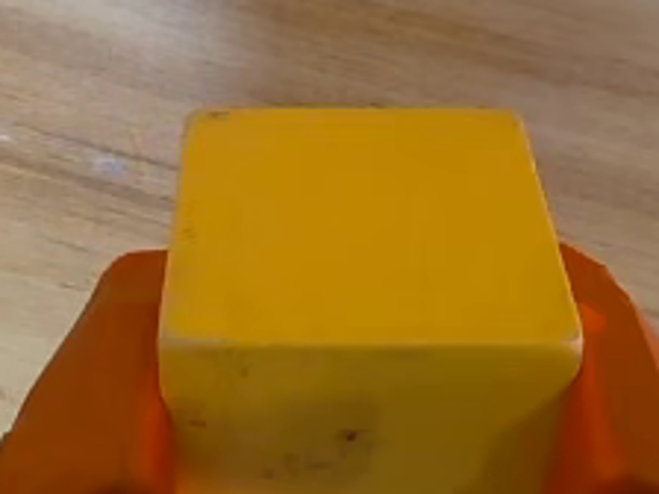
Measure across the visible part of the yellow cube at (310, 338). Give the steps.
Physical size ~ 4.1 cm
Endpoints: (160, 338), (578, 338)
Apparent size = 578 - 160 = 418 px
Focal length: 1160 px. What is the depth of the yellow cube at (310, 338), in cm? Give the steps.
Depth = focal length * physical size / apparent size = 1160 * 4.1 / 418 = 11.4 cm
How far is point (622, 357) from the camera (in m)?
0.118
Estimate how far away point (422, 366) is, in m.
0.115
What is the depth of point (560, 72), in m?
0.175
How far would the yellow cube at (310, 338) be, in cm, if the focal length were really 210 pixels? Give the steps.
Depth = focal length * physical size / apparent size = 210 * 4.1 / 418 = 2.1 cm
